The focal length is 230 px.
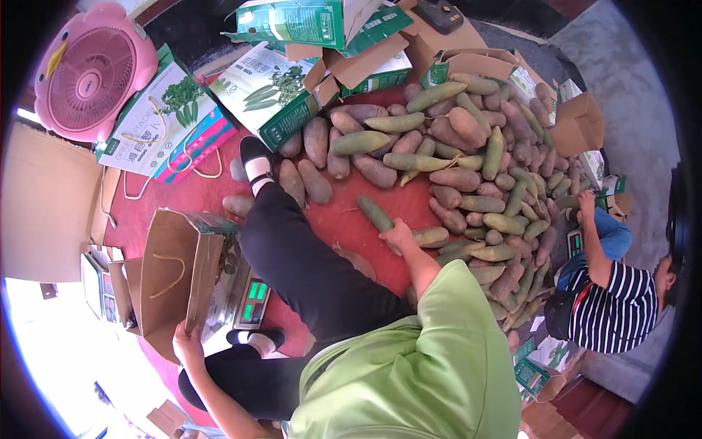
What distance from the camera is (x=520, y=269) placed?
1.859 ft

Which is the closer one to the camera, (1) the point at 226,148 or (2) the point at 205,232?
(2) the point at 205,232

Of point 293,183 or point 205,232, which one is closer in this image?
point 205,232

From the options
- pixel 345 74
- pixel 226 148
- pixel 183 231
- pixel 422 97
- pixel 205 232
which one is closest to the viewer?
pixel 205 232

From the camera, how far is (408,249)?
1.672ft

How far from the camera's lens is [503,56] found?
1.803ft

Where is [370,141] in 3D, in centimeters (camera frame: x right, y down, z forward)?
(7.3, -22.1, 62.0)

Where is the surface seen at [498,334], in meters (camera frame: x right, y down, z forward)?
(0.171, 0.129, 0.181)

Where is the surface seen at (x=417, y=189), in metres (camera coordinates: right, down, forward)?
(0.243, -0.098, 0.726)

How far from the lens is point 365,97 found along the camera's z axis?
732 millimetres

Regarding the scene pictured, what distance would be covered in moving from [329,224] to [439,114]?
525 millimetres

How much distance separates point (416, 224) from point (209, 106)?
0.795 meters

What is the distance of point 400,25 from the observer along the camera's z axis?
18.61 inches

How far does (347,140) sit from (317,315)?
1.554 feet

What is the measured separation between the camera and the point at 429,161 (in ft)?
2.105

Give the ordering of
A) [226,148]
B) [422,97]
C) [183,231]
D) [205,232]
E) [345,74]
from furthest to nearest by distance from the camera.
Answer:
[226,148] → [422,97] → [345,74] → [183,231] → [205,232]

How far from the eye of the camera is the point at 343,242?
2.370ft

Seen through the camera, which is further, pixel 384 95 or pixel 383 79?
pixel 384 95

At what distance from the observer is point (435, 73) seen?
536 millimetres

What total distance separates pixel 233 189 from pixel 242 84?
1.179 ft

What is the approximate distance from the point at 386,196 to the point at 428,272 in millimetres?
368

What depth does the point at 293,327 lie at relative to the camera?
0.720 m

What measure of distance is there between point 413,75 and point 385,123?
28.1 cm
